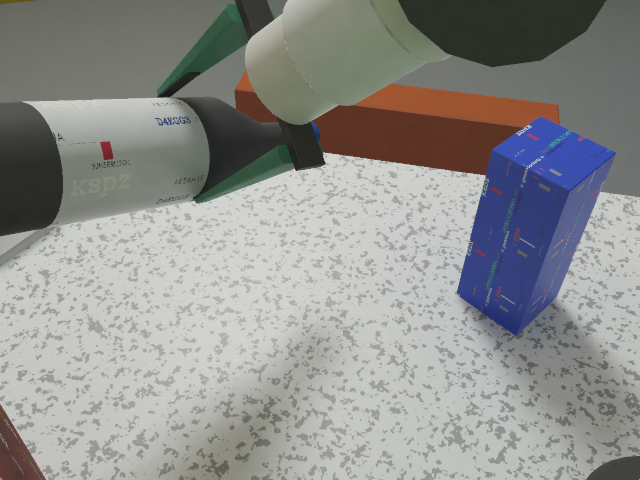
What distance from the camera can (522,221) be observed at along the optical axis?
540 mm

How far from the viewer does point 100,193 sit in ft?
1.30

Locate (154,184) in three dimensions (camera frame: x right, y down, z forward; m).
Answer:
(-0.107, -0.036, 0.426)

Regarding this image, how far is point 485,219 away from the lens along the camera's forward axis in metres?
0.57

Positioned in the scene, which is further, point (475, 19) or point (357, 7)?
point (357, 7)

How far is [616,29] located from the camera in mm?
2691

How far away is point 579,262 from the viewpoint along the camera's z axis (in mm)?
686

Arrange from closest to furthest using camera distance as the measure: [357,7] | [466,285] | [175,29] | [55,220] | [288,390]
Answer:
[357,7]
[55,220]
[288,390]
[466,285]
[175,29]

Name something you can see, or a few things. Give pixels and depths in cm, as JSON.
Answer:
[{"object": "box", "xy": [531, 221], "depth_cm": 53.2}]

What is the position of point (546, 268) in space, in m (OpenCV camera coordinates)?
(0.194, 0.024, 0.562)

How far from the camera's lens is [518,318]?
601 mm

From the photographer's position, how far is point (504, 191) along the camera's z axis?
0.54 m

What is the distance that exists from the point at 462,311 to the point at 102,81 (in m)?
2.04

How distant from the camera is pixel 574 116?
223.5cm

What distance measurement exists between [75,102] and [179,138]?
0.07 meters

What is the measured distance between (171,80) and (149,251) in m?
0.28

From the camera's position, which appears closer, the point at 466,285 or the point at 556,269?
the point at 556,269

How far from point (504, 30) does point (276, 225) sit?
466 mm
